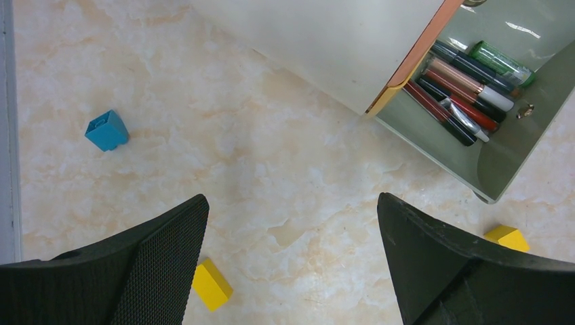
Measured along the approach axis, the fingertips are short of the green tube by 191 mm.
Measured from the camera, the yellow cube at [212, 288] is 321 mm away.
I need to move sideways to line up with the green tube, and the move is 238 mm to the right.
